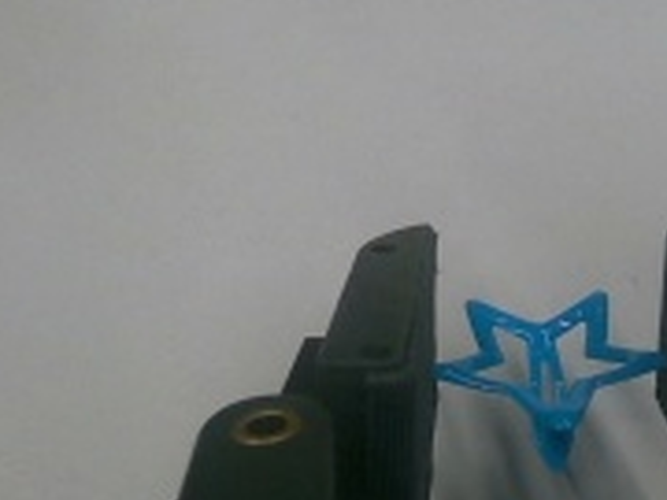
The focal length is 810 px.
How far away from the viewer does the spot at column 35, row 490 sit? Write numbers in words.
Five inches

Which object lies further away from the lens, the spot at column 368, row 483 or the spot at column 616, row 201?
The spot at column 616, row 201

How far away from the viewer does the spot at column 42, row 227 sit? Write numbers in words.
Six inches

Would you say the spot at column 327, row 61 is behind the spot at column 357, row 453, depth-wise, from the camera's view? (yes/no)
Yes

